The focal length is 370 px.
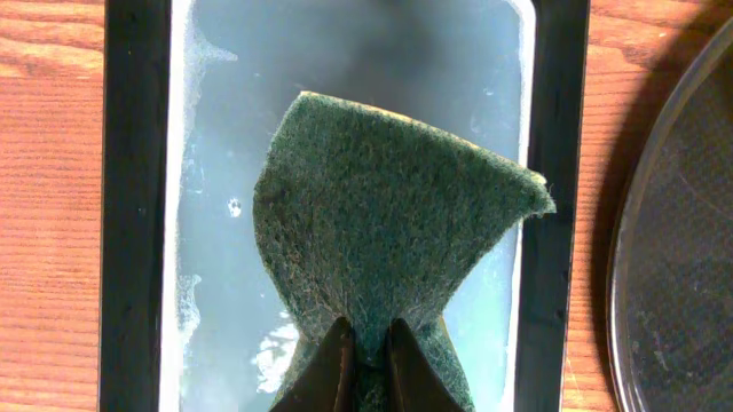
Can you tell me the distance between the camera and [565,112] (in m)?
0.171

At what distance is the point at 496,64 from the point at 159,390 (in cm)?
23.5

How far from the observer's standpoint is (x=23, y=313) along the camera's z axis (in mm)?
187

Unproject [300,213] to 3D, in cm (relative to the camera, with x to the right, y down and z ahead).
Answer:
(-1.7, 0.2, 9.2)

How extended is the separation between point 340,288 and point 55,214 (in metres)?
0.181

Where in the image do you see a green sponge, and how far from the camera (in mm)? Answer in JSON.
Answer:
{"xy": [378, 218], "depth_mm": 86}

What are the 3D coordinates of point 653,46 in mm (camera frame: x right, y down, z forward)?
(144, -81, 186)

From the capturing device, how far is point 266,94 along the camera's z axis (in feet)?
0.598

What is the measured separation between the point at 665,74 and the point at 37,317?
0.342 m

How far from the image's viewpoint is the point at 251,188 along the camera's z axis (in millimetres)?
184

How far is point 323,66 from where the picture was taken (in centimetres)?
18.2

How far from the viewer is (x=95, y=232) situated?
0.186 m

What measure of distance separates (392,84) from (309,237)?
117 mm

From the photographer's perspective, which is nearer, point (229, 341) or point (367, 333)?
point (367, 333)

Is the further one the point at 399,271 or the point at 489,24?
the point at 489,24

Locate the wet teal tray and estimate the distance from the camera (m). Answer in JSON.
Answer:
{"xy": [229, 115], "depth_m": 0.182}

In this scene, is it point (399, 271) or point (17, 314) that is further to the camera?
point (17, 314)

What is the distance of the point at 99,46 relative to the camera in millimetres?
183

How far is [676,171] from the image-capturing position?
0.601 ft
